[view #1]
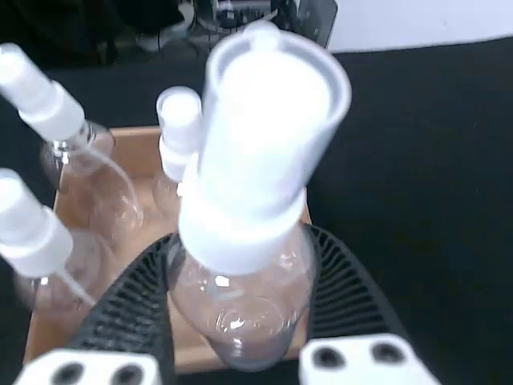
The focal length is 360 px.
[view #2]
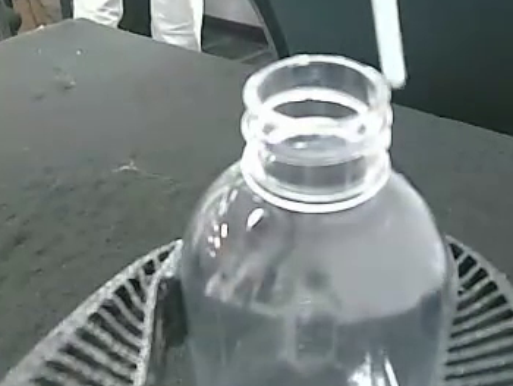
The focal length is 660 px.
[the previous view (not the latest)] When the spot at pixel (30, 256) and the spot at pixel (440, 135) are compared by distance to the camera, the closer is the spot at pixel (30, 256).
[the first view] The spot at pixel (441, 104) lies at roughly 35.2 cm from the camera.
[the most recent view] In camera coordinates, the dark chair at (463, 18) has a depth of 70.7 cm.
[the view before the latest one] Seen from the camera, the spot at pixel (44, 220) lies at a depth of 13.4 cm.
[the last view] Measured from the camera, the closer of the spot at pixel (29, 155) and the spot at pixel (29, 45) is the spot at pixel (29, 155).
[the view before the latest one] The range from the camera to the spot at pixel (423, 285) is 25.9 cm.
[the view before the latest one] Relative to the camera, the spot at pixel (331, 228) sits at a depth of 27.6 cm.
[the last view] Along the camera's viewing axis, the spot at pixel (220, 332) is 11.7 cm out.
